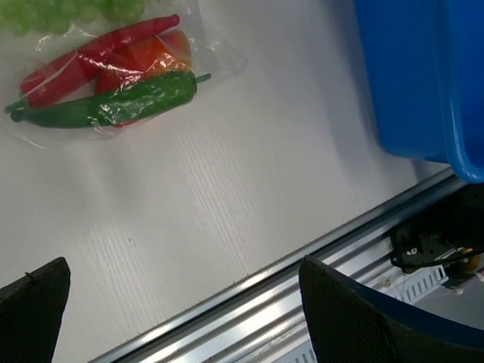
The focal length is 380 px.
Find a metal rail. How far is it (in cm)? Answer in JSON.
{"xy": [262, 343], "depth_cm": 46.8}
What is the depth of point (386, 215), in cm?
50.8
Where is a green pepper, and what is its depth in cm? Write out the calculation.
Position in the image: (117, 102)
Opposite edges: (33, 123), (197, 86)
Size in the image = sqrt((197 - 33)^2 + (123 - 86)^2) = 168 px
Actual size: about 15.2 cm
Distance = focal length * actual size / size in the image = 380 * 15.2 / 168 = 34.4 cm
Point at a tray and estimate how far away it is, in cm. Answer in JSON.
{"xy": [419, 69], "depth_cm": 38.9}
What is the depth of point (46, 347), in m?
0.12
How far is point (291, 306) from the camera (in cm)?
47.4
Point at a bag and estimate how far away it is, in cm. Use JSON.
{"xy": [209, 55], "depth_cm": 40.9}
